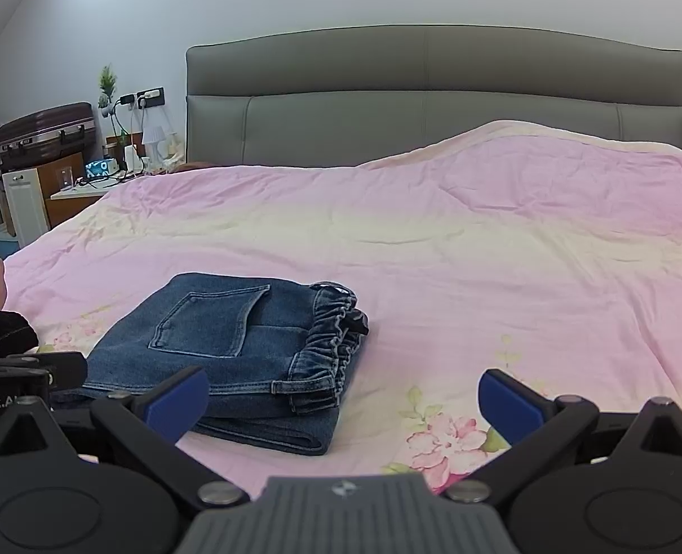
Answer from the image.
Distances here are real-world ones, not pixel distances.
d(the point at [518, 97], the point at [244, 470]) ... 126cm
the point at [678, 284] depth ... 53cm
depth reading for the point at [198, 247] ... 80cm
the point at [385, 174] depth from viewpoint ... 108cm
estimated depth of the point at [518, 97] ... 114cm
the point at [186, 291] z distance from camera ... 55cm
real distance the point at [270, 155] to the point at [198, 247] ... 70cm
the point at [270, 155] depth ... 140cm
